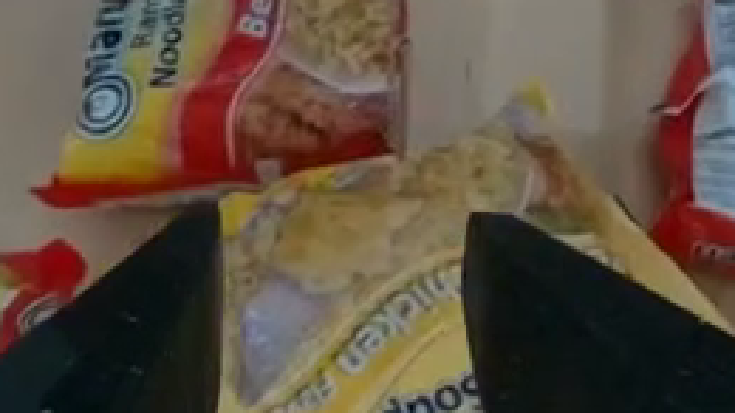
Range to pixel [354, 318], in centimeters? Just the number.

23.8

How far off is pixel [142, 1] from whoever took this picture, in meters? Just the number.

0.289

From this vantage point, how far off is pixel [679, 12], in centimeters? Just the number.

34.8

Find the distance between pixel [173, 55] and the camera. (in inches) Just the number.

10.9

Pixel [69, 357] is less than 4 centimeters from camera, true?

no

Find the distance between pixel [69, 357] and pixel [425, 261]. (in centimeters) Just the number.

18.1

